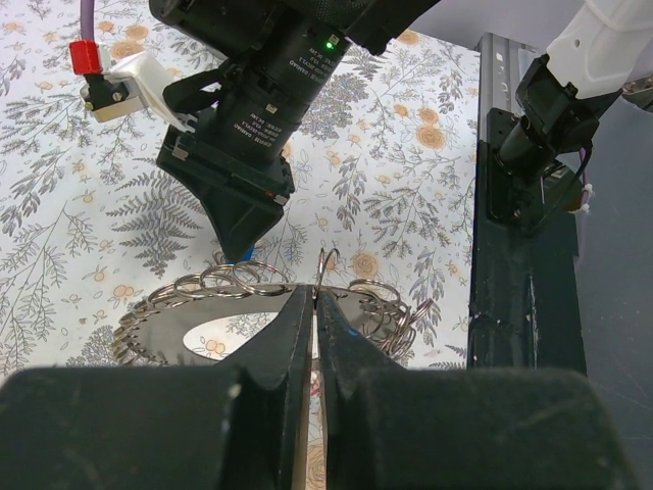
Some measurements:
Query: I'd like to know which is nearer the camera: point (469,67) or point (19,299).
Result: point (19,299)
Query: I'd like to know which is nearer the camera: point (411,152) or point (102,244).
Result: point (102,244)
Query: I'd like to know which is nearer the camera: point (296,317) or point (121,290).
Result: point (296,317)
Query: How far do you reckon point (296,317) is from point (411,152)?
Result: 43.6 cm
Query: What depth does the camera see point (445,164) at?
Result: 50.3 cm
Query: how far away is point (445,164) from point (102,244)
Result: 39.8 cm
